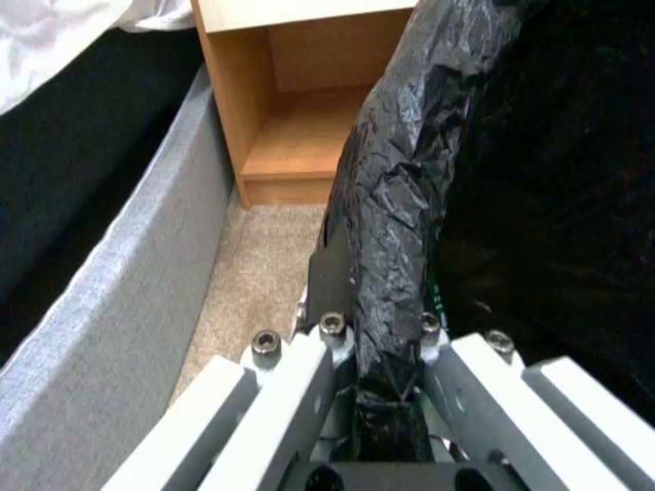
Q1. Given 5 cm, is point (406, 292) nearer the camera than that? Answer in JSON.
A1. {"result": false}

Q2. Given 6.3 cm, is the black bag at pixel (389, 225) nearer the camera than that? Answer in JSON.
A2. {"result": false}

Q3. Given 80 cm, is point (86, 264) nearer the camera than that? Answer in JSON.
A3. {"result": true}

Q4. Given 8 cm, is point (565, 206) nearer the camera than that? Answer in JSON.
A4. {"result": false}

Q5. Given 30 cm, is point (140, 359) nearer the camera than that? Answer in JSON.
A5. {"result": false}

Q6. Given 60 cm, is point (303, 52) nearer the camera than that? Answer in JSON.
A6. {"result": false}

